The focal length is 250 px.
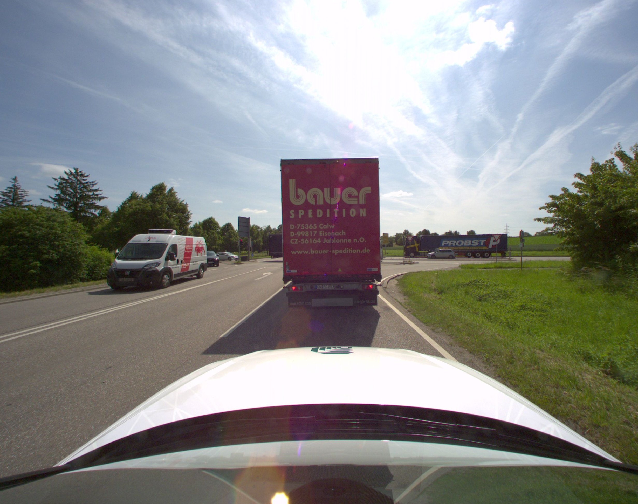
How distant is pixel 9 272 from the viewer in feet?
43.5

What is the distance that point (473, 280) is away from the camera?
1093 cm

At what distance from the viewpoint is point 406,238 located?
28.8m

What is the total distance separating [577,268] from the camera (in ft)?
33.8

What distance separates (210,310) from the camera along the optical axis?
672 cm

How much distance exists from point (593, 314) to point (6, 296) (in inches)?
692

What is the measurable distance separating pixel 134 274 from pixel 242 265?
16869 mm

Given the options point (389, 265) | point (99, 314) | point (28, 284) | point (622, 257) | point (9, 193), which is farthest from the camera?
point (9, 193)

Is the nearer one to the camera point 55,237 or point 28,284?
point 28,284

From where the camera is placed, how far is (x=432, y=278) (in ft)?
48.4

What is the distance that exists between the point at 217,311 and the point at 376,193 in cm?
510

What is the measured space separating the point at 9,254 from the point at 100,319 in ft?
40.7

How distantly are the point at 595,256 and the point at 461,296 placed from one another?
23.9 feet

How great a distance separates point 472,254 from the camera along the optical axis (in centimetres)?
4208

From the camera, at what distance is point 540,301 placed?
7.20 metres

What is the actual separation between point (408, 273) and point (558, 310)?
9.84 meters

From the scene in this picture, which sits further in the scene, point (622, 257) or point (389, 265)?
point (389, 265)

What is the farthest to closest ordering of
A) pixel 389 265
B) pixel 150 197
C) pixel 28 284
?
pixel 150 197
pixel 389 265
pixel 28 284

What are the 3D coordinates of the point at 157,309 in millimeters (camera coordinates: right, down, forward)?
(-4357, 1537, 6978)

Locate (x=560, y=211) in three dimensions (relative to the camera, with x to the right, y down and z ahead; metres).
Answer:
(10.52, -1.73, 10.52)

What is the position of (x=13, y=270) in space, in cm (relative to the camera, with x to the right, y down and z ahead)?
(-1539, 95, 1333)

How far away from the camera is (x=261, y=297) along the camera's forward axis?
863 centimetres

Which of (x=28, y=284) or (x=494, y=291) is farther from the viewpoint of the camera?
(x=28, y=284)
